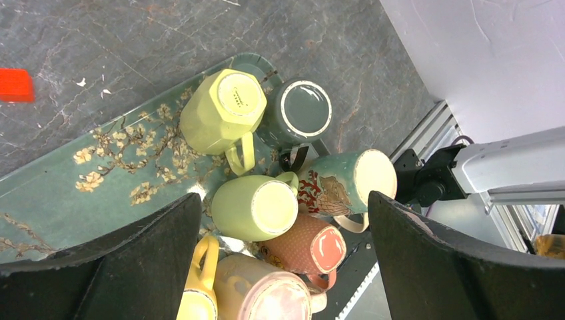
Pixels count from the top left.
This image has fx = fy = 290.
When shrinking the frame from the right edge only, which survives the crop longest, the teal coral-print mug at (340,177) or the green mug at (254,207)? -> the green mug
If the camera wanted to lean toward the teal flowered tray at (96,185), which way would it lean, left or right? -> left
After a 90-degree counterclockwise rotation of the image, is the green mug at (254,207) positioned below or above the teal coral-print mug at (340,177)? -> below
